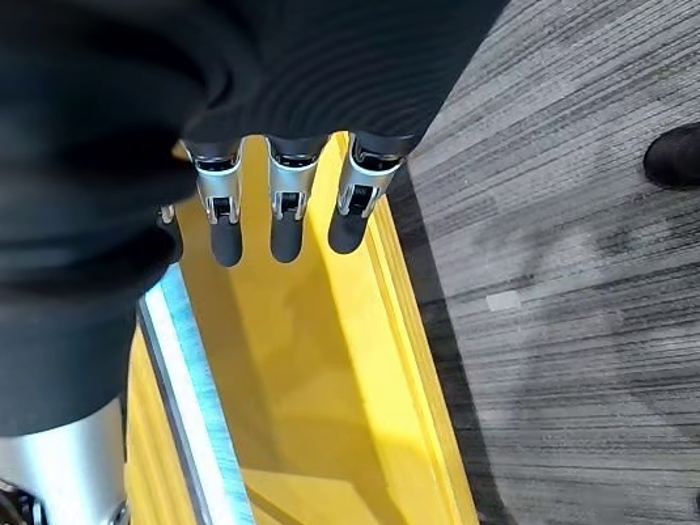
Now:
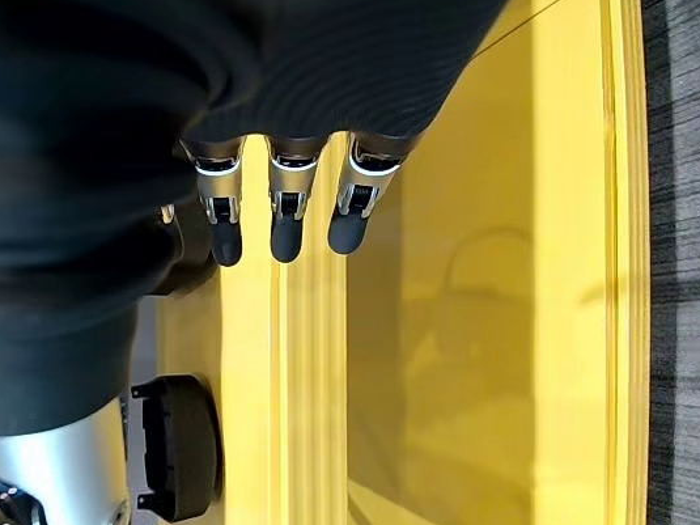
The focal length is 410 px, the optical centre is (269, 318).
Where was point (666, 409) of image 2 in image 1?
[445, 324]
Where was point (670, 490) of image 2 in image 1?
[467, 384]
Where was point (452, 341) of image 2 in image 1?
[281, 318]
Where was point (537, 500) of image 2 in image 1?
[374, 427]
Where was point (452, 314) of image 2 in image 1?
[275, 296]
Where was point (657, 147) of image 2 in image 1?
hidden
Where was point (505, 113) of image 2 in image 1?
hidden
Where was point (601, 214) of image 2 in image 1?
hidden
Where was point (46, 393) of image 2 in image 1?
on the gripper
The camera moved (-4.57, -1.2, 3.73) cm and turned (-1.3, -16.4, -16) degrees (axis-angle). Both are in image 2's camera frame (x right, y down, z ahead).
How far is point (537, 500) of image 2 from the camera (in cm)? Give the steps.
Same point in image 1: (374, 427)
Lens distortion: small
Without the rotation = (374, 427) rotated by (1.3, 16.4, 16) degrees = (471, 474)
Shift in x = 471 − 537 = -66 px
Pixels from centre = 471 − 269 = 202 px
Depth = (focal length × move right − pixels from centre × move ahead) / shift = (410 × (-4.57) − 202 × 3.73) / (-66) = (-1873.7 − 753.46) / (-66) = -2627.16 / (-66) = 39.8 cm
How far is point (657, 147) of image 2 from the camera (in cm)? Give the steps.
Same point in image 1: hidden, so can't triangulate
Depth ≈ 44.1 cm
